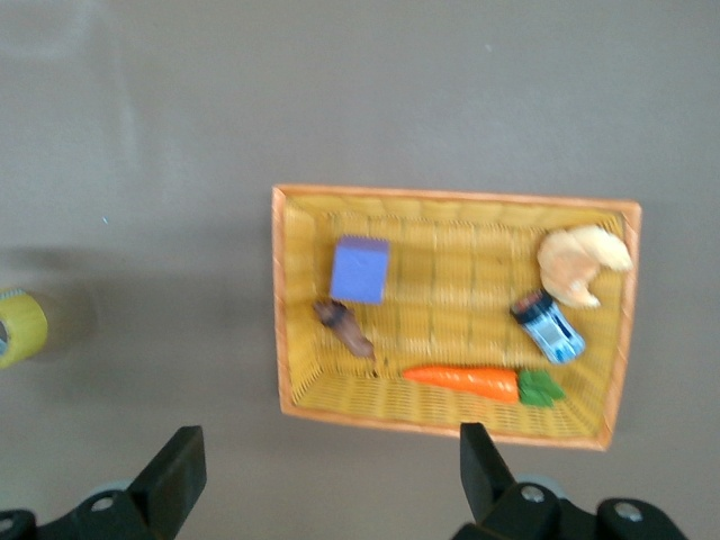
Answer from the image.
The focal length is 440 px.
Query: How far off is the spot at (11, 235) from whoever took this picture? Answer in a sentence.
Result: Relative to the camera, the spot at (11, 235) sits at a depth of 62.7 cm.
Query: Does the spot at (323, 471) lie beyond 40 cm of the camera?
Result: Yes.
Query: What's the camera depth reading for the spot at (261, 475)? Answer in a sentence.
Result: The spot at (261, 475) appears at a camera distance of 63.8 cm.
Query: Check: the spot at (197, 96) nearer than 30 cm to camera?
Result: No.
Query: What's the depth of the spot at (415, 293) in this frame? Answer in a sentence.
Result: The z-distance from the camera to the spot at (415, 293) is 55.4 cm.
Query: Any idea how far the spot at (197, 96) is from the spot at (323, 471)? Answer in a sentence.
Result: The distance of the spot at (197, 96) from the spot at (323, 471) is about 53.9 cm.
